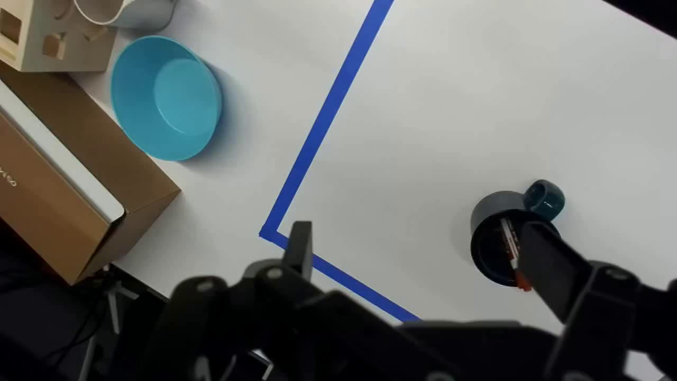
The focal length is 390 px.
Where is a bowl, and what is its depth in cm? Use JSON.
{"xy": [165, 90], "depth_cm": 62.5}
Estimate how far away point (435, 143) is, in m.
0.542
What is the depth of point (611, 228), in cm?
51.6
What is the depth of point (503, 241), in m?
0.545
